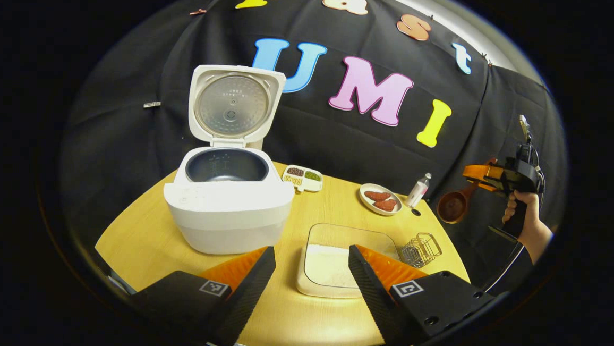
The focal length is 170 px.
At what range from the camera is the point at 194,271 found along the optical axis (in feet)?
0.773

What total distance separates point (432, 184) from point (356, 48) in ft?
3.074

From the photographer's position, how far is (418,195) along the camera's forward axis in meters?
0.631

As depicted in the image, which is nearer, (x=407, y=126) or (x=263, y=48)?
(x=263, y=48)

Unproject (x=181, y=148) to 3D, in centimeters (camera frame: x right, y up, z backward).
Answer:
(-70.4, 15.6, -75.1)

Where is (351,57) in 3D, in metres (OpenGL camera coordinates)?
(0.193, 0.579, -0.563)

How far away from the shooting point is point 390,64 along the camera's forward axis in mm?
548

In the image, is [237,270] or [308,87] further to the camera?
[308,87]

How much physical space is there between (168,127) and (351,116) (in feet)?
3.146

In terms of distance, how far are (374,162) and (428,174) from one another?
27.8 cm

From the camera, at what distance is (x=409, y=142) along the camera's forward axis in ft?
2.382

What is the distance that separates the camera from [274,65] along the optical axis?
602 millimetres

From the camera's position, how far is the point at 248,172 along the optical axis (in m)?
0.466

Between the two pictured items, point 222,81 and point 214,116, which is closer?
point 222,81

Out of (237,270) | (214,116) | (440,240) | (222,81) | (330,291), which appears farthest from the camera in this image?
(440,240)

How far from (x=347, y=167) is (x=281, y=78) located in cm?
57.3

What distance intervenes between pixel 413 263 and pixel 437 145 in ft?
2.337

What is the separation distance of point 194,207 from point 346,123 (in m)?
0.689

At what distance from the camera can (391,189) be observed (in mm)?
852

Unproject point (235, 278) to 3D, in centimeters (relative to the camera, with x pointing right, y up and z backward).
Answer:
(-4.8, -8.0, -8.6)

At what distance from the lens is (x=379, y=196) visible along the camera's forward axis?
68.1 centimetres

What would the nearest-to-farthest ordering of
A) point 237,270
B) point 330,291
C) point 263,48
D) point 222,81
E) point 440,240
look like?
point 237,270 < point 330,291 < point 222,81 < point 440,240 < point 263,48

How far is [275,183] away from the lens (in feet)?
0.958
